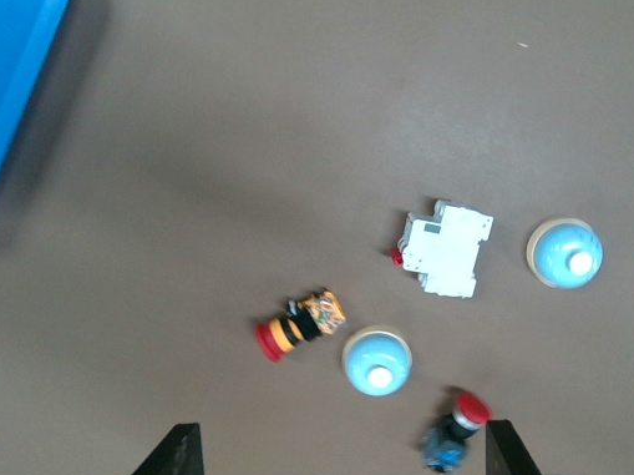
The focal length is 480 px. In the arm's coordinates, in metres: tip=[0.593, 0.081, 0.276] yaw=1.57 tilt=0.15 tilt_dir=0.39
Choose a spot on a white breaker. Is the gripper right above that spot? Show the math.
White breaker: at (440, 244)
Going straight down, the gripper lands at: (342, 242)
Offset right in the image ≈ 0.082 m
Offset up in the image ≈ 0.003 m
Image right, in the arm's axes = (cos(yaw), sin(yaw)) = (cos(1.57), sin(1.57)) = (0.001, 1.000)
Image up, in the arm's axes = (-sin(yaw), cos(yaw)) = (-1.000, 0.001)
Move = offset right * image right + offset up * image up = 0.082 * (0.001, 1.000) + 0.003 * (-1.000, 0.001) = (-0.003, 0.082) m
Goal = tip + move = (0.593, 0.081) + (-0.003, 0.082) = (0.590, 0.163) m
Distance to move = sqrt((-0.003)^2 + 0.082^2) = 0.082 m
Lined up (within 0.02 m)? 0.082 >= 0.02, so no
